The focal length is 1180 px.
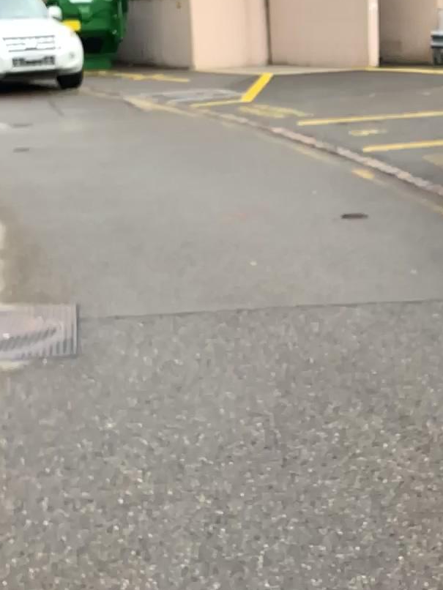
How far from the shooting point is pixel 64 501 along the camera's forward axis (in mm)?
3667

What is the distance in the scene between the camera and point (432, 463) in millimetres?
3857

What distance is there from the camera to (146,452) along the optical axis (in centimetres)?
400

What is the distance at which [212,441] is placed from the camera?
4.06m

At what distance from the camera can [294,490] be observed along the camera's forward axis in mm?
3680
